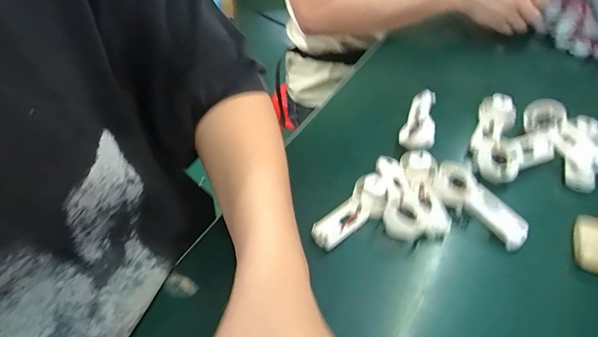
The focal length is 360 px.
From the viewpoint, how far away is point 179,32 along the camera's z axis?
0.266 m

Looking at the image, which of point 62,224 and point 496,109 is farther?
point 496,109

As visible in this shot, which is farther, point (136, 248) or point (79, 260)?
point (136, 248)

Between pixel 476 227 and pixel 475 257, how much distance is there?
0.033 meters

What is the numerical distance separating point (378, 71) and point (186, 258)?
1.551 feet

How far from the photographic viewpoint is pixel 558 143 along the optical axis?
385 mm

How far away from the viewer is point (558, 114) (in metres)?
0.405

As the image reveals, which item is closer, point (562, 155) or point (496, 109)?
point (562, 155)

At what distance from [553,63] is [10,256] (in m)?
0.669

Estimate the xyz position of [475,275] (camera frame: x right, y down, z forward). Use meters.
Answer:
(0.181, 0.109, 0.372)

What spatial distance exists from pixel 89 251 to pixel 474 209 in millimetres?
327

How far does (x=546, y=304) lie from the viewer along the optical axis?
34.2 cm

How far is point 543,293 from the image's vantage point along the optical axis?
34.2 cm

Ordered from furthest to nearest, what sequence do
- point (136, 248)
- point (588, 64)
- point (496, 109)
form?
point (588, 64) > point (496, 109) > point (136, 248)

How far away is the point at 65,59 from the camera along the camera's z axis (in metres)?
0.193

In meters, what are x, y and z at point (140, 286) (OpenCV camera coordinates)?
(-0.129, 0.096, 0.295)

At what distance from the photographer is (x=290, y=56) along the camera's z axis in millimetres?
806

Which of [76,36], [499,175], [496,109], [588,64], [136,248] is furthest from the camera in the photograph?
[588,64]

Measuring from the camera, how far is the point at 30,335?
22.6cm

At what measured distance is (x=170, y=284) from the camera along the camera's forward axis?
31.5cm

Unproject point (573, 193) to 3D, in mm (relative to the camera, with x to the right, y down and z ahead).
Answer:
(278, 26, 368)

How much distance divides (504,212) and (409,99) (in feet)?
1.112

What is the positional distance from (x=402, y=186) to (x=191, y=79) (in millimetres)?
216
